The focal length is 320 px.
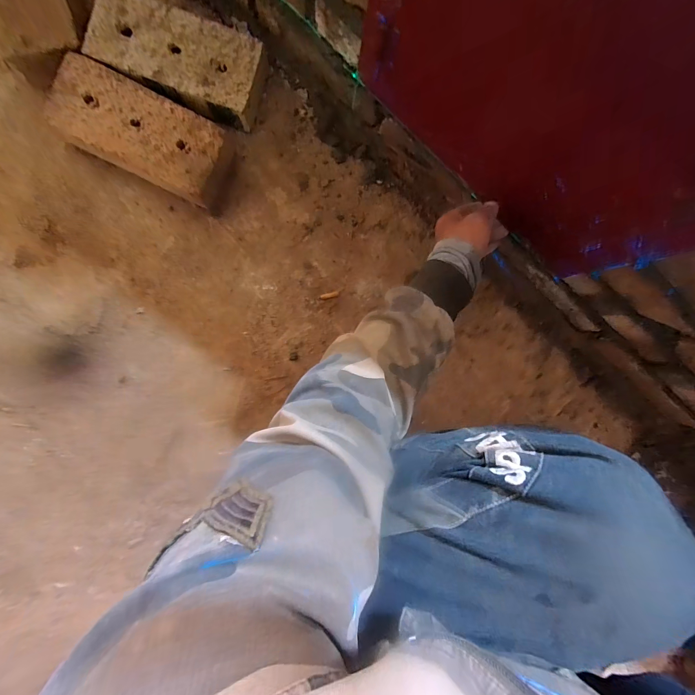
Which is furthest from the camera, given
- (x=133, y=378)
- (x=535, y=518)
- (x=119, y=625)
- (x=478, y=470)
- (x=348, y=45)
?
(x=133, y=378)

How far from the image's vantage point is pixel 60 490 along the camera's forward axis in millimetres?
551

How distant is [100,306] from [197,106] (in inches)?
13.47

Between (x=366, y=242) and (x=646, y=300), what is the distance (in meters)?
0.39

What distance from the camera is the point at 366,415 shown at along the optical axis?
26.6 cm

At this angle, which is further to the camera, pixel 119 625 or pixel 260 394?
pixel 260 394

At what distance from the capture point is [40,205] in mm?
507

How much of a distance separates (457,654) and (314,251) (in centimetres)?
51.1

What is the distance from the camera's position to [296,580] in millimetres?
152

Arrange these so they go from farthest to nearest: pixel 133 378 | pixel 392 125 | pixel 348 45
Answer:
pixel 133 378 → pixel 392 125 → pixel 348 45

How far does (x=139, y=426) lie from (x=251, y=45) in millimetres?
599

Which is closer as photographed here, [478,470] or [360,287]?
[478,470]

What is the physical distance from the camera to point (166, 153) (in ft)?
1.53

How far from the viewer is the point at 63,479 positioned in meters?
0.55

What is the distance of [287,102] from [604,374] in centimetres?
73.5

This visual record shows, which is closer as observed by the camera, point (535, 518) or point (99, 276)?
point (535, 518)

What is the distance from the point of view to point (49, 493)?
54.9cm

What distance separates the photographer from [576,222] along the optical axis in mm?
372

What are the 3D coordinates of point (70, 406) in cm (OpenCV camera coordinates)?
(-45.0, 9.7, 52.6)

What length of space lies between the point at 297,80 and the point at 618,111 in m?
0.46

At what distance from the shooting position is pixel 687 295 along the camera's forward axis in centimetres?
35.0

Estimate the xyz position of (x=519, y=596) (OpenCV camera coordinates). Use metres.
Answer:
(0.105, 0.152, 0.197)

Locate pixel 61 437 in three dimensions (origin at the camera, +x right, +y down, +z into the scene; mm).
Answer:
(-467, 148, 529)
